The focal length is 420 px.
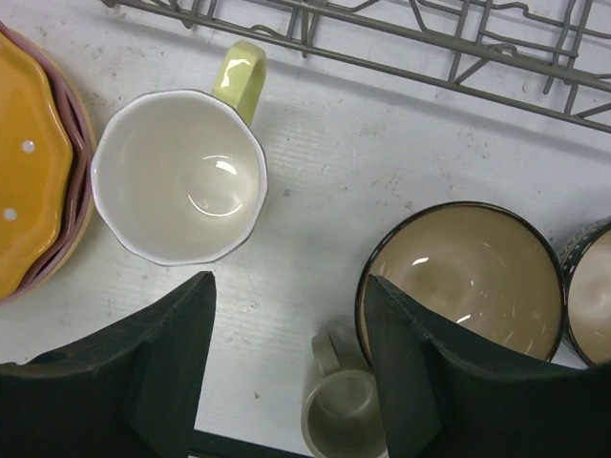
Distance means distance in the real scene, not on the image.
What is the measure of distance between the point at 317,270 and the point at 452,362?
24.1 cm

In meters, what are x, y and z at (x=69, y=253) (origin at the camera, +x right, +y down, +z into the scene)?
(-0.160, 0.017, 0.276)

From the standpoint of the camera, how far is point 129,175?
20.1 centimetres

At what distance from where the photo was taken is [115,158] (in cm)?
19.4

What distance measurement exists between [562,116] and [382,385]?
11.12 inches

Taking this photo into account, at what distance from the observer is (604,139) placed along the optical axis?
311 mm

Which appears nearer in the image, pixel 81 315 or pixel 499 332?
pixel 499 332

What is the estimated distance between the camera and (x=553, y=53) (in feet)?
0.976

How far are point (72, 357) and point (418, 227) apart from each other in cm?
21.3

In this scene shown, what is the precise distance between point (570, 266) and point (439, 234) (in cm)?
8.0

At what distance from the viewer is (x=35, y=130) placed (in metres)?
0.249

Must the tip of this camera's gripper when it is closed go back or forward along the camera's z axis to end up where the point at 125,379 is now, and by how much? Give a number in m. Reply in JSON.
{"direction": "back", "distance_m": 0.081}

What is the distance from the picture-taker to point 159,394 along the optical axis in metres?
0.086

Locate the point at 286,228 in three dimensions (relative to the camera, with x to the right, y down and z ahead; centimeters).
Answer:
(-1.4, 0.0, 30.7)

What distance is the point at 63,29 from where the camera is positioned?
0.290 metres

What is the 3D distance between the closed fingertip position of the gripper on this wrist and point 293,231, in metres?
0.159

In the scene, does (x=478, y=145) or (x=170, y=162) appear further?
(x=478, y=145)

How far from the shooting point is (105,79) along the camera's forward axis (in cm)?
29.4

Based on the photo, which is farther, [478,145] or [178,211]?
[478,145]

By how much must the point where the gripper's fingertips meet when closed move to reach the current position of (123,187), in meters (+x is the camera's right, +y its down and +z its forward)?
(-0.083, -0.038, 0.050)

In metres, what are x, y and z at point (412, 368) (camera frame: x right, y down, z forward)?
(0.023, 0.029, 0.087)

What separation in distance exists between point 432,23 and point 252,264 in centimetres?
21.8

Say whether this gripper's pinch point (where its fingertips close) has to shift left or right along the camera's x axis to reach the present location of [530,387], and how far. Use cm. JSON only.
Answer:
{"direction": "right", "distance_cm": 3.1}

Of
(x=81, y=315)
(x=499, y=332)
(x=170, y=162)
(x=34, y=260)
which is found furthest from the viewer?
(x=81, y=315)

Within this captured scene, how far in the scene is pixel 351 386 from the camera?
31.3 cm

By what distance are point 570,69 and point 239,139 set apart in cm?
25.1

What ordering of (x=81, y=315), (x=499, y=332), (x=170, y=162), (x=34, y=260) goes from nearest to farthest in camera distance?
(x=170, y=162), (x=34, y=260), (x=499, y=332), (x=81, y=315)
